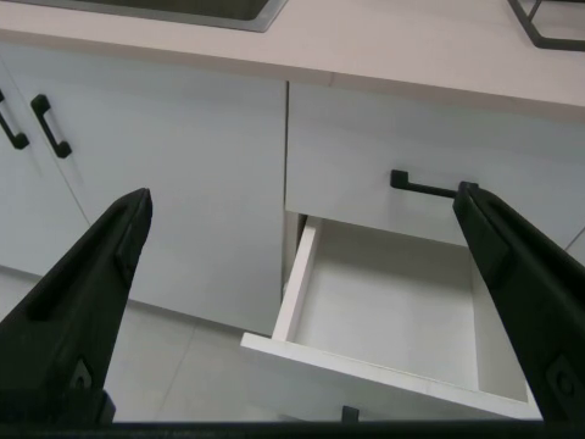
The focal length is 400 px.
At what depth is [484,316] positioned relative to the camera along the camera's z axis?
643 millimetres

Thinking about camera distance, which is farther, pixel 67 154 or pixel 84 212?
pixel 84 212

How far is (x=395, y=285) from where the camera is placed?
717mm

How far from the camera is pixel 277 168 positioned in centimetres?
54.3

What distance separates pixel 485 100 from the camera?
0.397 meters

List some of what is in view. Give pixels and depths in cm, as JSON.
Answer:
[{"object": "open drawer", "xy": [400, 305], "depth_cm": 69.5}]

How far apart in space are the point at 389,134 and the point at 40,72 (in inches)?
18.16

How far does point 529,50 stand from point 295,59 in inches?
10.45

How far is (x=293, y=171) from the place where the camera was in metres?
0.539

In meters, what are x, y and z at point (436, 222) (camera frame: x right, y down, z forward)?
(0.194, 0.005, 0.547)

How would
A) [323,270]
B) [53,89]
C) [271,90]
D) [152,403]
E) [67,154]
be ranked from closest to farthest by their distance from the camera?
1. [271,90]
2. [53,89]
3. [67,154]
4. [323,270]
5. [152,403]

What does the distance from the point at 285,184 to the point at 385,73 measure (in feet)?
0.691

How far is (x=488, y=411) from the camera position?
41.8 centimetres

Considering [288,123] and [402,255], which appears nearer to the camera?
[288,123]

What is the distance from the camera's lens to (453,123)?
0.439 meters

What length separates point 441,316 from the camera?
68.4 centimetres

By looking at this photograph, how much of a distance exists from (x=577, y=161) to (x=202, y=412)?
84.2 centimetres

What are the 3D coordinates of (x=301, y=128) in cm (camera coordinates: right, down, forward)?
(1.1, -11.0, 48.8)
